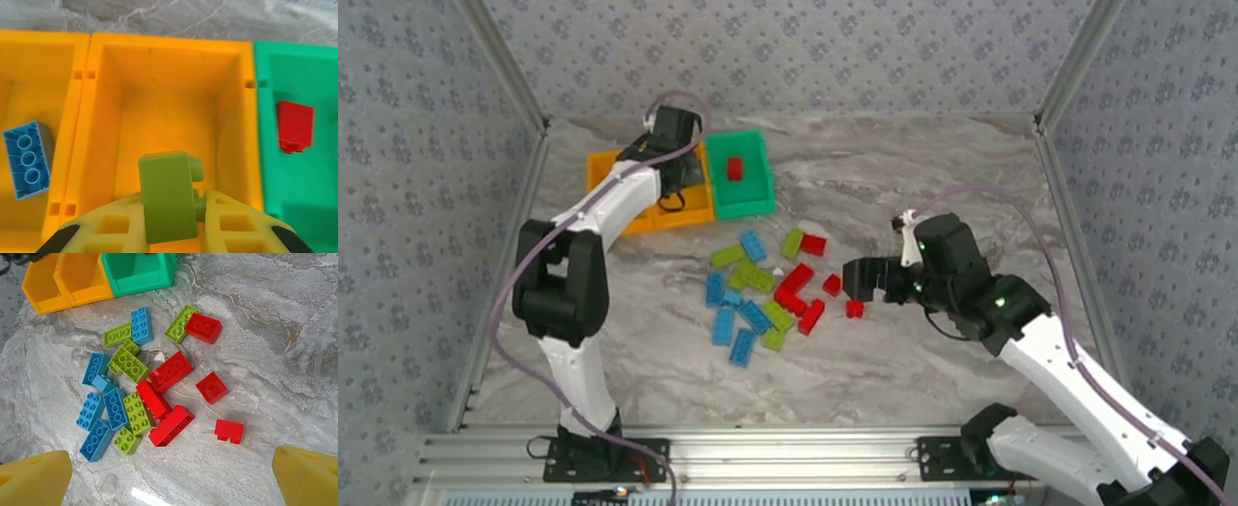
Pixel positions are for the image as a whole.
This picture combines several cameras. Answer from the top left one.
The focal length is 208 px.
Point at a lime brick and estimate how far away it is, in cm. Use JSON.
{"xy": [168, 195], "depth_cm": 7.4}
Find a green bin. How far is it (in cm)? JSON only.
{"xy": [296, 200], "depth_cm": 20.0}
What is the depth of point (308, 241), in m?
0.192
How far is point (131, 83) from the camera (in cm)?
20.6
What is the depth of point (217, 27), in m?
0.247
